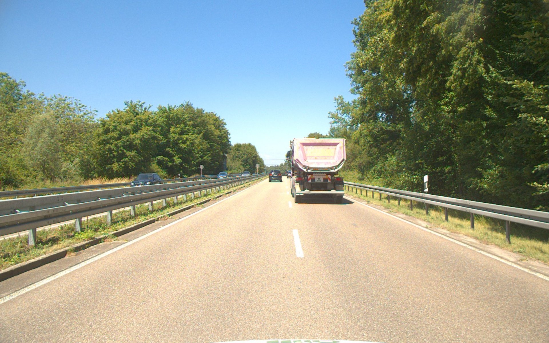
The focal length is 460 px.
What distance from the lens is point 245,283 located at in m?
6.40

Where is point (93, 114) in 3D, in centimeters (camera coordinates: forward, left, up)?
(5420, 2181, 609)

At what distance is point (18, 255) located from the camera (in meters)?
8.06

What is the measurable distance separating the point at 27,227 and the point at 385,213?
41.6ft

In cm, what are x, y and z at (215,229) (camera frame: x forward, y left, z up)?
(1255, 172, -157)

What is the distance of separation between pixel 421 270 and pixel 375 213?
10340 mm

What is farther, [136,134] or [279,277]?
[136,134]

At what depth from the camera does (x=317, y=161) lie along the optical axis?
69.4 feet

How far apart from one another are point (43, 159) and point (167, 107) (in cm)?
3854

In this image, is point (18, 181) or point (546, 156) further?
point (18, 181)

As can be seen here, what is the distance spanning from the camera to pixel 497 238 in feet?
35.5

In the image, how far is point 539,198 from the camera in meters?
12.5

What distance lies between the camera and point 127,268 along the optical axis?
7.31 metres

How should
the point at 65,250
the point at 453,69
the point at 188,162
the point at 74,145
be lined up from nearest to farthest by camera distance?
the point at 65,250 < the point at 453,69 < the point at 74,145 < the point at 188,162

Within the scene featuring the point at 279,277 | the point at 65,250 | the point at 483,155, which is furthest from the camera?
the point at 483,155

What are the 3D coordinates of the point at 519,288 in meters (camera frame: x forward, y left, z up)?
(6.18, -3.22, -1.53)

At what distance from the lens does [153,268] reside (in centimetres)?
744

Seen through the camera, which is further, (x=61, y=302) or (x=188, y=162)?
(x=188, y=162)

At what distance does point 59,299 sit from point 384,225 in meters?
9.83

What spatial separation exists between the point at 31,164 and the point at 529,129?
126 ft

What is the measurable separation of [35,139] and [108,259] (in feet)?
120

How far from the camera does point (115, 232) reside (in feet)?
35.6

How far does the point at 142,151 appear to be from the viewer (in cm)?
6261
